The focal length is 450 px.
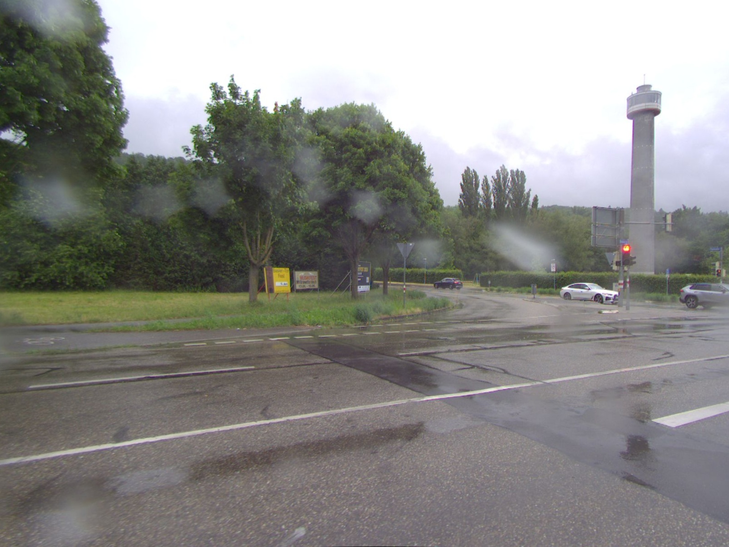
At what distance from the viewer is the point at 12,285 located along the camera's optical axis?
35.5 metres

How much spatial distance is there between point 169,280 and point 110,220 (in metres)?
6.88

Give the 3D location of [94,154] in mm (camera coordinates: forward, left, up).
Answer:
(15062, 8799, 3750)

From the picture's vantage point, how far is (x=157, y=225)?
42256 millimetres

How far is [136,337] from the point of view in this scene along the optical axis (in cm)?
1116

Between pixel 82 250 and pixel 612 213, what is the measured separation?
4107 cm

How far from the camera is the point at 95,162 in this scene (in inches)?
584

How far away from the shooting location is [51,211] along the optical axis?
121 ft

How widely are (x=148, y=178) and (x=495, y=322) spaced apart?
128 feet

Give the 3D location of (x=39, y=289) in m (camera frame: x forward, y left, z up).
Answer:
(34.01, 23.88, -1.15)

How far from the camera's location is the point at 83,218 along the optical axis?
126 ft

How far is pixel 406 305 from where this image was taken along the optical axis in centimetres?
1950

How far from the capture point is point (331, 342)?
52.1ft

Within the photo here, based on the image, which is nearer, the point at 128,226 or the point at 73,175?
the point at 73,175

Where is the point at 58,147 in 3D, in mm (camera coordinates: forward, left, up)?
(13571, 8979, 3546)

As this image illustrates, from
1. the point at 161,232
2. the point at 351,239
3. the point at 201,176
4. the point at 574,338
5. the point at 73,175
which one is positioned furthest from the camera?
the point at 161,232

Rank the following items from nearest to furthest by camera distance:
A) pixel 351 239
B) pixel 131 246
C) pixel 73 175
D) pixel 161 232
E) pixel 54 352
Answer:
pixel 54 352 < pixel 73 175 < pixel 351 239 < pixel 131 246 < pixel 161 232

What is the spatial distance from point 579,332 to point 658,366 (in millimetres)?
5153

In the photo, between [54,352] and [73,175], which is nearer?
[54,352]

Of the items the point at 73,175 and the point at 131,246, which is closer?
the point at 73,175

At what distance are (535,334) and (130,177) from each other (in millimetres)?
41898

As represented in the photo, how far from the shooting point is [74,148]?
13.9m

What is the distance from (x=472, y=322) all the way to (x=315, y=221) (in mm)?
12730
